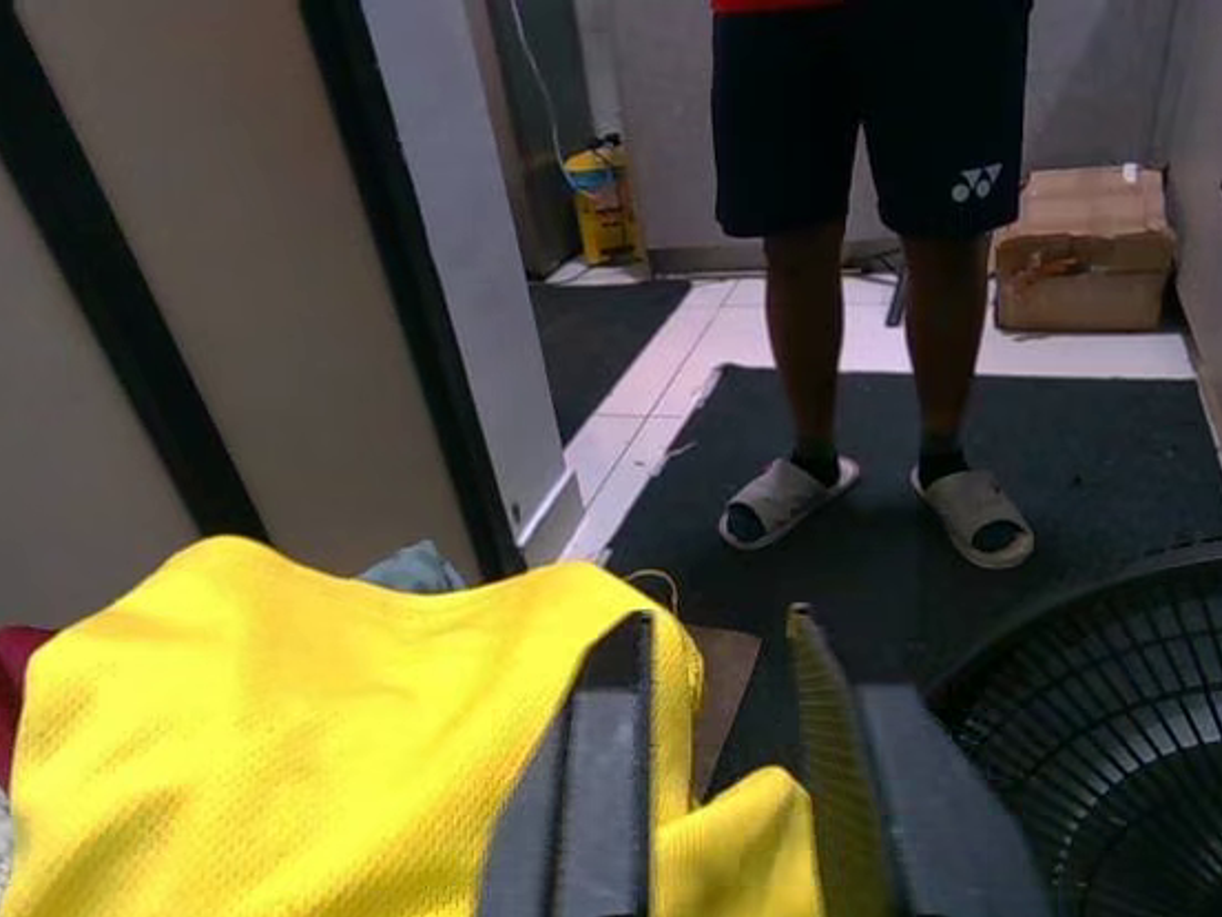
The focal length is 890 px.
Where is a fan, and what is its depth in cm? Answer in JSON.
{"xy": [1152, 718], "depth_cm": 33.5}
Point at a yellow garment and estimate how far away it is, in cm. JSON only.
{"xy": [271, 758], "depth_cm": 13.6}
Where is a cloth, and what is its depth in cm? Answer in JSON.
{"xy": [902, 56], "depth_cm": 91.2}
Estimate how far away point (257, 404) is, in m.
0.852
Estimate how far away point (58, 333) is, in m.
0.693
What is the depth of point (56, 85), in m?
0.665
